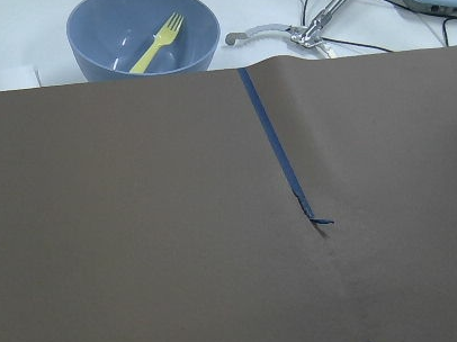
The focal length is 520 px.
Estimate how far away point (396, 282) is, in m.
0.457
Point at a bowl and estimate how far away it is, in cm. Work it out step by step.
Location: (114, 25)
Edges: (68, 37), (217, 23)
Size in the image = √((217 - 68)² + (37 - 23)²) = 150 px
Physical size ≈ 19.5 cm
Distance from the camera = focal length × physical size / size in the image = 520 × 19.5 / 150 = 67.6 cm
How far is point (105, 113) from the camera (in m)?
0.565
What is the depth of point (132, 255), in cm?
46.1
